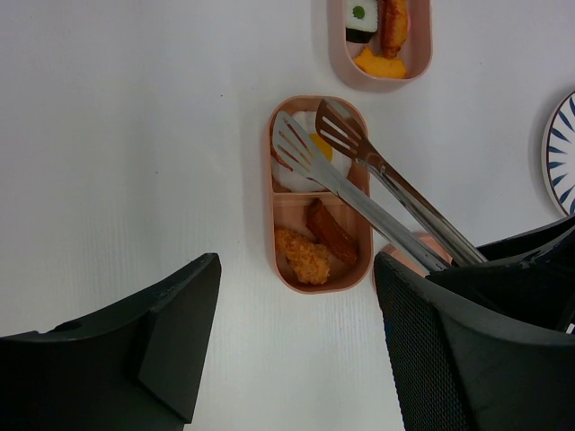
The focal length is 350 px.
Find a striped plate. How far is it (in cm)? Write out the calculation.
Location: (558, 156)
Opposite edges: (558, 107), (558, 208)
Apparent size = 208 - 107 = 101 px
Real size ≈ 13.1 cm
Distance = focal length * real size / apparent size = 350 * 13.1 / 101 = 45.4 cm
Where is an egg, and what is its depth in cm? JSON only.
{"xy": [288, 179], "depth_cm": 35.8}
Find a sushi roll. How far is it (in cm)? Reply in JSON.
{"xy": [362, 20], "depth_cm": 36.2}
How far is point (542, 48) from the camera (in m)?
0.456
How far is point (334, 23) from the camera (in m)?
0.370
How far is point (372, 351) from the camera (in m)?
0.393
